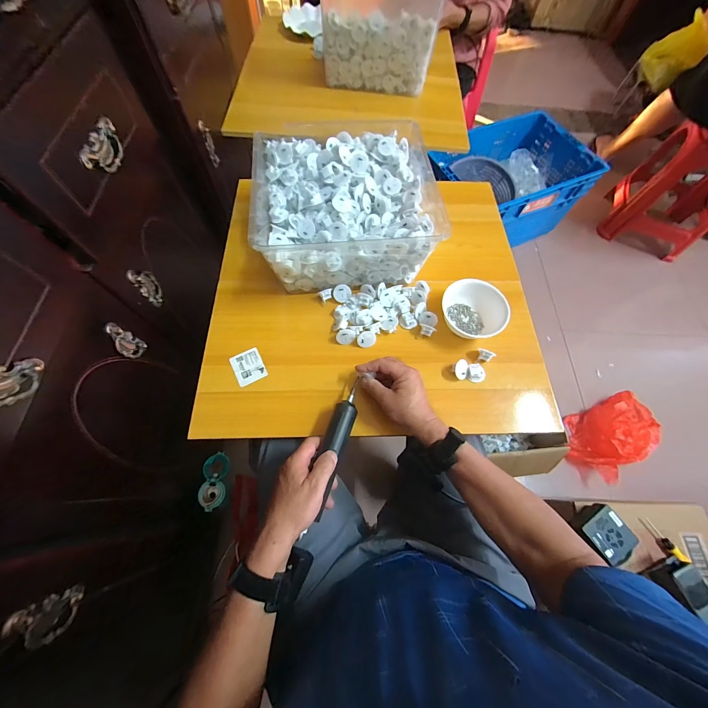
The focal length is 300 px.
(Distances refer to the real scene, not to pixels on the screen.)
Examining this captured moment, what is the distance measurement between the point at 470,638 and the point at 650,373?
117.4 cm

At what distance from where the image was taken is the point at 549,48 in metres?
1.857

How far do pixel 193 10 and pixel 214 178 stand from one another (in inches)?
10.41

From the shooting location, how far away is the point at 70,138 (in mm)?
364

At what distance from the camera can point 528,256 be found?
120.5 centimetres

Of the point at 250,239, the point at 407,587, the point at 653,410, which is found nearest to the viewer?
the point at 407,587

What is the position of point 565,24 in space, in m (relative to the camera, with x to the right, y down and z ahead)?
(1.239, -1.935, 1.756)

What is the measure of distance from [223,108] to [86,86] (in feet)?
1.262

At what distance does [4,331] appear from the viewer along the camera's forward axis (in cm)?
30.9

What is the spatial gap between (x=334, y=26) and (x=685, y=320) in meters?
1.449

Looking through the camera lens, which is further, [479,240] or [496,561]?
[479,240]

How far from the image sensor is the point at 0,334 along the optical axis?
30.7 centimetres

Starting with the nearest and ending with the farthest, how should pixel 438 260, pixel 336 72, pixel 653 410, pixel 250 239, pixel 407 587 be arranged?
pixel 407 587 < pixel 250 239 < pixel 438 260 < pixel 336 72 < pixel 653 410

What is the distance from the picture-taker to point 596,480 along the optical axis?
858mm

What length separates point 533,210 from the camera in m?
1.053

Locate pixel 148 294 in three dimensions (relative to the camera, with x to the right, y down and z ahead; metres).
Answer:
(-0.371, -0.107, 0.541)

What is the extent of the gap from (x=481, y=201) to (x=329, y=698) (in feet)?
2.667

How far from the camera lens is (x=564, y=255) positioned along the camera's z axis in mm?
1201

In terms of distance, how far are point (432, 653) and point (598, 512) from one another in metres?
0.490

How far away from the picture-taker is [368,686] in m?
0.238

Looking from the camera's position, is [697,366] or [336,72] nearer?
[336,72]

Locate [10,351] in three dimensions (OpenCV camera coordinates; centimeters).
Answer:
(-36.3, -0.3, 31.6)

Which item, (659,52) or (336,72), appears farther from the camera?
(659,52)
